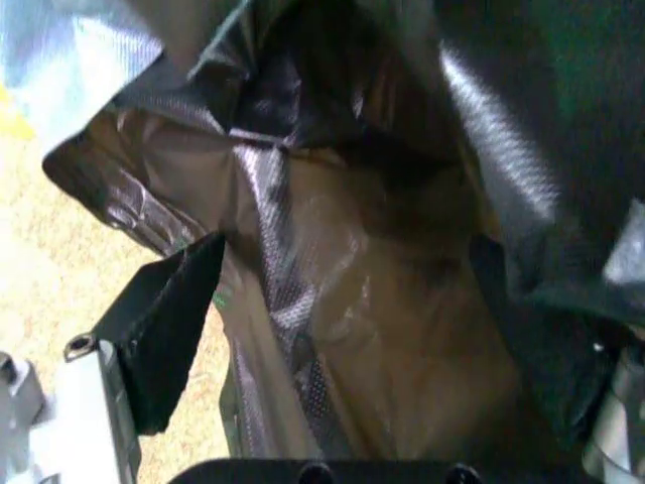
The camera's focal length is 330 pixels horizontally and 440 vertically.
How far does the camera sit from the surface at (92, 250)? Answer in a sentence.
Answer: It's 30.3 centimetres away.
The surface at (29, 304) is how far from the camera? Tell me briefly.
Answer: Maybe 28.0 centimetres.
How far is it from the surface at (31, 159) over to the surface at (34, 188)? Answer in a sentence.
Answer: My estimate is 2.0 centimetres.
Estimate the distance from the camera to the surface at (45, 248). Answer in a sentence.
Answer: The surface at (45, 248) sits about 28.9 centimetres away.
Can you tell how far the surface at (42, 225) is from the camera? Tell me briefly.
Answer: Around 29.0 centimetres.
I'd like the distance from the camera to the surface at (30, 206). Tell me briefly.
Answer: Roughly 28.8 centimetres.
Give the depth of the surface at (31, 159) relative to the camera. Answer in a sentence.
Answer: It's about 29.2 centimetres away.
